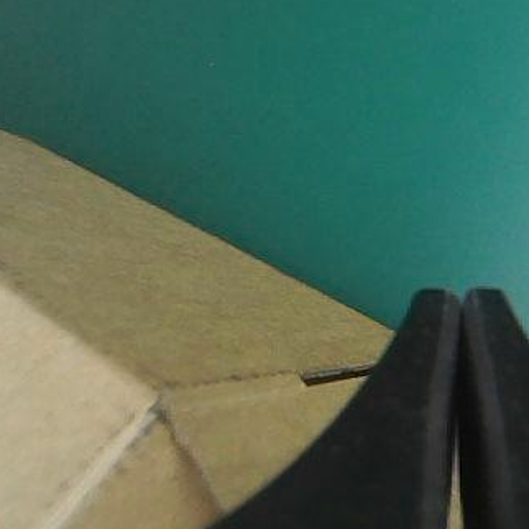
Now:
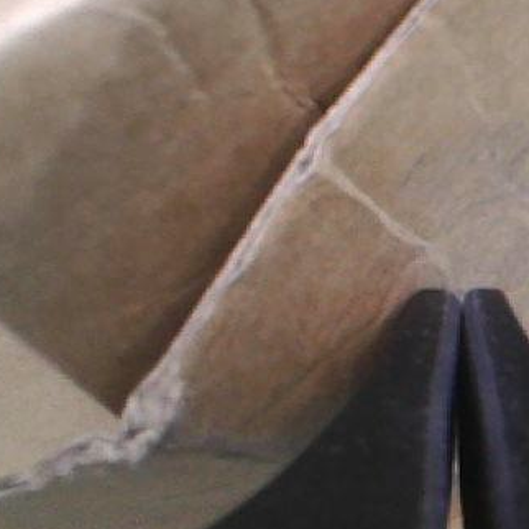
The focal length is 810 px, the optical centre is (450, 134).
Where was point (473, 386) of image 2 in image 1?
on the gripper
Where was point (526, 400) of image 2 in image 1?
on the gripper
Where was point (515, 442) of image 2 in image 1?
on the gripper
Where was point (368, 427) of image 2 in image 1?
on the gripper
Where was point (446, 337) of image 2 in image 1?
on the gripper
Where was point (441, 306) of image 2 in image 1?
on the gripper
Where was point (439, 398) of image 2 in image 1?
on the gripper
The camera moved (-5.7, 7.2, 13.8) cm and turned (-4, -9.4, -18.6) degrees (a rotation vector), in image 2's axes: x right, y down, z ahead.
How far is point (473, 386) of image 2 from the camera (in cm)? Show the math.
In image 1: it moves with the camera, so can't triangulate
Depth by eye ≈ 9.4 cm
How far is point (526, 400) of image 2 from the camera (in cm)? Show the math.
In image 1: it moves with the camera, so can't triangulate
Depth by eye ≈ 8.7 cm
